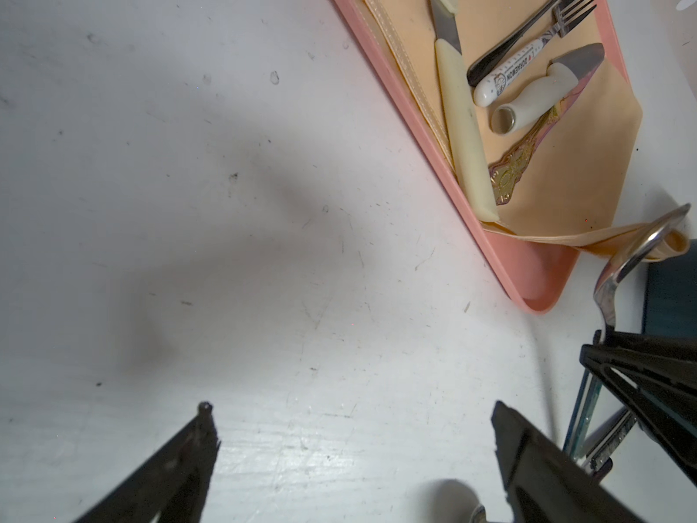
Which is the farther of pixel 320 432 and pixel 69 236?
pixel 320 432

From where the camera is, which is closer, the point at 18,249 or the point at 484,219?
the point at 18,249

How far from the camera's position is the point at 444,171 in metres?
0.167

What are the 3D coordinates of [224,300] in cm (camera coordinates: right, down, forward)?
(-5.2, 1.5, 12.5)

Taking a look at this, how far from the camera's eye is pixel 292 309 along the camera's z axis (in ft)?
0.456

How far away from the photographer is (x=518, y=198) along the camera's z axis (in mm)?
212

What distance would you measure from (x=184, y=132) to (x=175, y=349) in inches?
3.16

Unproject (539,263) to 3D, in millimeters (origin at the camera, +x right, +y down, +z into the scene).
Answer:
(144, 1, 217)

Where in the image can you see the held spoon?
(632, 260)

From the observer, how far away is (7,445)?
0.316 feet

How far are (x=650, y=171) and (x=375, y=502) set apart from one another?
46.0 cm

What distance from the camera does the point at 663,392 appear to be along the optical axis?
143 millimetres

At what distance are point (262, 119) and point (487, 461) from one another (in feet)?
0.812

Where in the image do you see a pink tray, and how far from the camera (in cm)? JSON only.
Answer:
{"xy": [414, 118], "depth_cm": 16.1}

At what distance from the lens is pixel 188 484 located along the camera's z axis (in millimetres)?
85

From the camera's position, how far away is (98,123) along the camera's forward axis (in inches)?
4.13

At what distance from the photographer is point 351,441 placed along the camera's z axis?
0.155 m

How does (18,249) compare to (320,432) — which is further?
(320,432)

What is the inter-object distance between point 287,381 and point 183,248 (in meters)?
0.071
